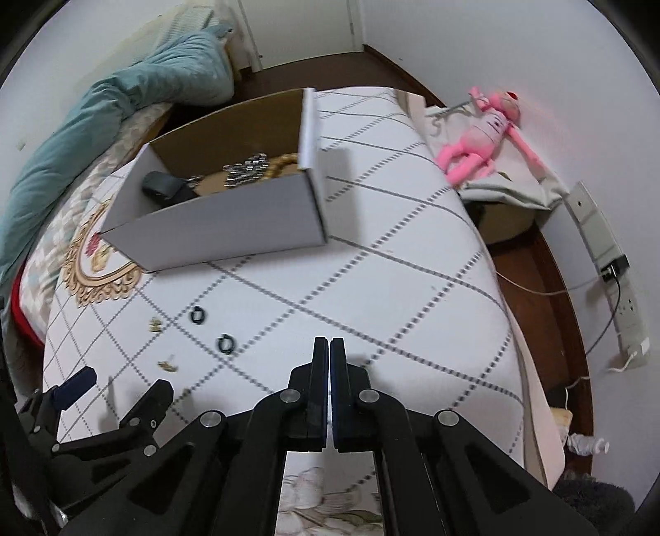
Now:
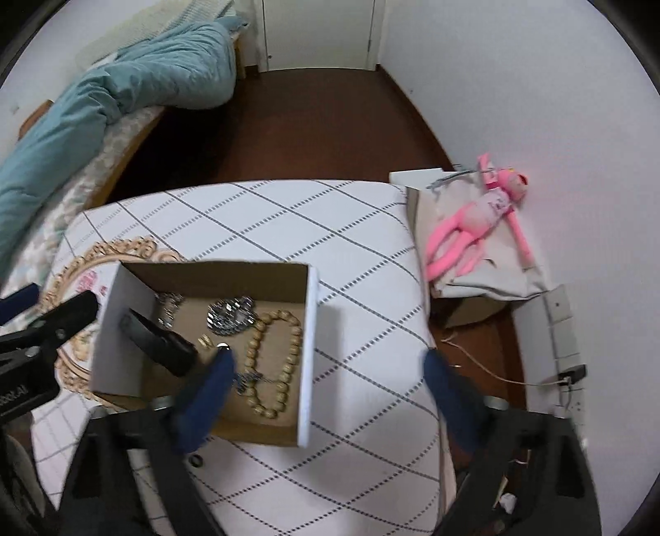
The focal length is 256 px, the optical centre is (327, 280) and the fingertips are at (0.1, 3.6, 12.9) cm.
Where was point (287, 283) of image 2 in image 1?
[291, 125]
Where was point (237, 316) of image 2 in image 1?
[252, 167]
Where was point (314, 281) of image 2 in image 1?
[311, 103]
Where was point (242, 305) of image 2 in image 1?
[255, 159]
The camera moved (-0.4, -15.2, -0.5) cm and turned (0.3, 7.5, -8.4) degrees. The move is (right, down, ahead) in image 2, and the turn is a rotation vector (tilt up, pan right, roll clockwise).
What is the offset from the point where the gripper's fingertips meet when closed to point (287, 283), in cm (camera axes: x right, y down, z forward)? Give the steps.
Same point in image 1: (291, 125)
Lens distortion: too large to triangulate
Depth by eye ≈ 19.7 cm
Right of the camera = (x − centre x) × depth / focal length = (287 − 327) × 19.7 / 256 = -3.1 cm
Down from the camera = (y − centre y) × depth / focal length = (283 − 280) × 19.7 / 256 = 0.2 cm
From the fingertips = (right, down, depth) − fingertips = (-3.1, 0.2, 19.7) − (0.1, 3.6, 12.9) = (-3.2, -3.4, 6.8) cm
Between the fingers? no
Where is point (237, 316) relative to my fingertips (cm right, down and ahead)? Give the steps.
Same point in image 1: (252, 167)
Lens distortion: too large to triangulate
Depth by eye ≈ 22.1 cm
Right of the camera ≈ -8.2 cm
Down from the camera ≈ 3.3 cm
From the fingertips = (right, down, depth) − fingertips = (-8.2, 3.3, 22.1) − (0.1, 3.6, 12.9) = (-8.3, -0.3, 9.2) cm
Between the fingers? no
